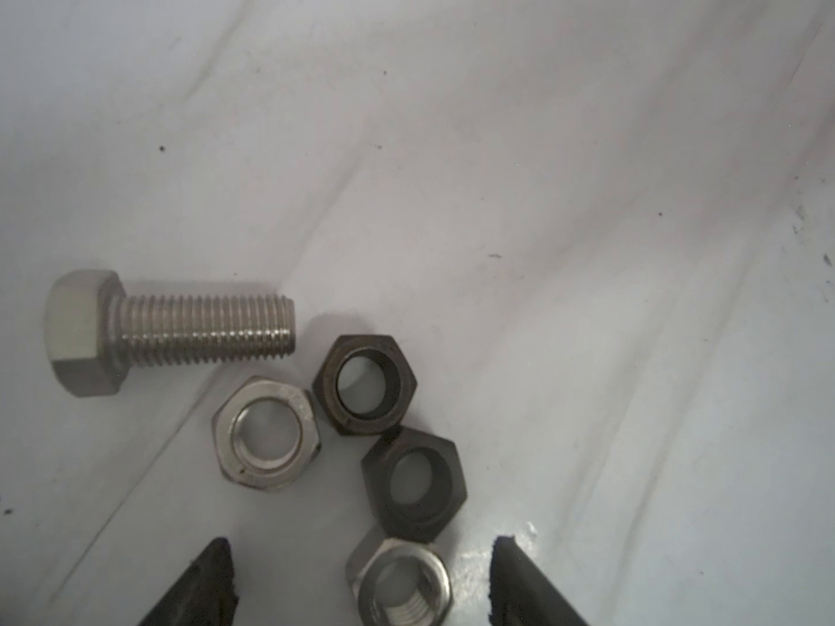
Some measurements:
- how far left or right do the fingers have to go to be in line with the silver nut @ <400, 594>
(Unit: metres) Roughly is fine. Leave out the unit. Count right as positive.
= 0.01
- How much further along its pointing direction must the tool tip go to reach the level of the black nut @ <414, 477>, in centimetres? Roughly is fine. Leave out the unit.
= 2
